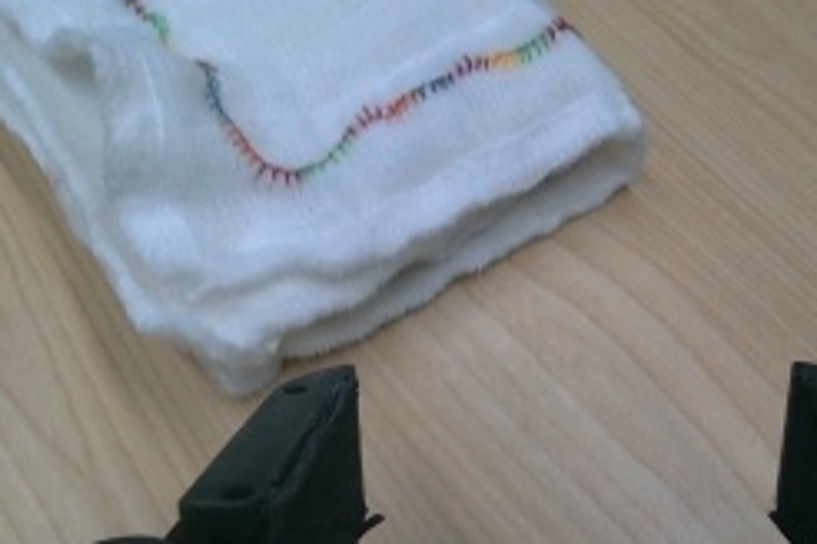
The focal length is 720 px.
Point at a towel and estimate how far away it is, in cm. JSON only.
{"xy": [307, 131], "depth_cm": 16.6}
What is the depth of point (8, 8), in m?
0.168
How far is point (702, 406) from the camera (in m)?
0.178
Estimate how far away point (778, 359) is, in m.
0.187
